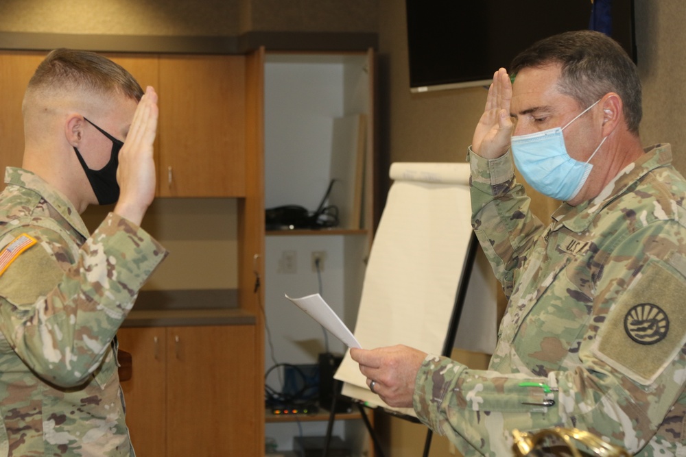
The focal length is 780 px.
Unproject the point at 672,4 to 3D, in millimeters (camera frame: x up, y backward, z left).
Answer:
(578, -2004, -850)

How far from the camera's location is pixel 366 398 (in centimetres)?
301

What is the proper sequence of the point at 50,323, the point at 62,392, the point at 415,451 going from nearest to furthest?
the point at 50,323 < the point at 62,392 < the point at 415,451

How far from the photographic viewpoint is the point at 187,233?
15.3 ft

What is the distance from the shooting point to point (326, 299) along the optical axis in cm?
461

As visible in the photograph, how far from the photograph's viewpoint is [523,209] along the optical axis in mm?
1928

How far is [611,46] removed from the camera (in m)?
1.60

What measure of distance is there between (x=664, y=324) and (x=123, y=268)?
2.94 ft

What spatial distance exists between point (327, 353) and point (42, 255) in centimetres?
313

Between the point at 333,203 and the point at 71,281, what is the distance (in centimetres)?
335

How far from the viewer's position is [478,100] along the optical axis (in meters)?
3.15

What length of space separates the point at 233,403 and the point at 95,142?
277 centimetres

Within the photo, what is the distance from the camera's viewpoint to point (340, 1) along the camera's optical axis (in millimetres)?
4273

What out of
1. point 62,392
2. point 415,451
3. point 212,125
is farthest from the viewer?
point 212,125

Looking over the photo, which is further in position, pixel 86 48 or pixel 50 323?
pixel 86 48

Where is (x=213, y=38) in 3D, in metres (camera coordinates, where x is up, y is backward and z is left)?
(1.06, -4.30, 0.72)

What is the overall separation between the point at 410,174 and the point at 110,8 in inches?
91.3

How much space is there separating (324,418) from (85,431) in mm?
2734

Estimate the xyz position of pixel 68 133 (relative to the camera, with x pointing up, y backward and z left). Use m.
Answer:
(0.20, -1.60, 0.56)

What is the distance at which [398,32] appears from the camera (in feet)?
13.1

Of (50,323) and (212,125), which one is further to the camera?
(212,125)

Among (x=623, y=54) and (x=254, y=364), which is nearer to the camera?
(x=623, y=54)

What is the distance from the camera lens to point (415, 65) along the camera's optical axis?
3.25m
